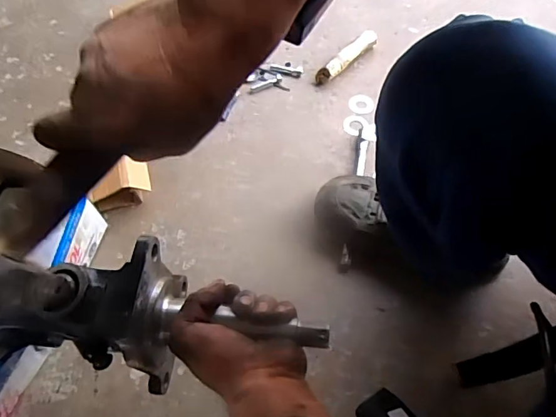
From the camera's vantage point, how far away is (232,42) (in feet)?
0.862

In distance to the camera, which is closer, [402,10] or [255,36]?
[255,36]

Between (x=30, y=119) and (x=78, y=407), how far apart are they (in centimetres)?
48.7

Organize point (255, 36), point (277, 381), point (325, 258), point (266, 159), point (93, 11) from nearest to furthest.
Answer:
point (255, 36) < point (277, 381) < point (325, 258) < point (266, 159) < point (93, 11)

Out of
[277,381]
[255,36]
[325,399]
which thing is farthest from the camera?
[325,399]

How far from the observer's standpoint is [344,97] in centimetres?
85.1

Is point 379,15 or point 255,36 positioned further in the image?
point 379,15

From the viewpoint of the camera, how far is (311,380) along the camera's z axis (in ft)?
1.943

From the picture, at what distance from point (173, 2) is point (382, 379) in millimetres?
494

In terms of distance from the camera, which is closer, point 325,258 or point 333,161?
point 325,258

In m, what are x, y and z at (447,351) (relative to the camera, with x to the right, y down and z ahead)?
(0.215, 0.181, 0.608)

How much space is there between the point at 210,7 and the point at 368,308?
0.480 metres

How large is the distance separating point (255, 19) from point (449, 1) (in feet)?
3.030

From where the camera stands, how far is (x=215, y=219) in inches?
27.73

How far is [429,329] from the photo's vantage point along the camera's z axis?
624mm

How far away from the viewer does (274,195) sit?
729 mm

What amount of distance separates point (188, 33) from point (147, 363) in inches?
10.24

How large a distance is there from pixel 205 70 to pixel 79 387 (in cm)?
48.1

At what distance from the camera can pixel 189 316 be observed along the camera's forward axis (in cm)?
37.0

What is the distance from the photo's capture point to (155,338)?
389 mm

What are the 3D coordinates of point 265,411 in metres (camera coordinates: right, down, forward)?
(-0.008, 0.131, 0.310)

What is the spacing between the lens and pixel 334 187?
662 mm

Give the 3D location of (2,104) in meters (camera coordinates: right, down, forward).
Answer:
(-0.472, -0.178, 0.823)
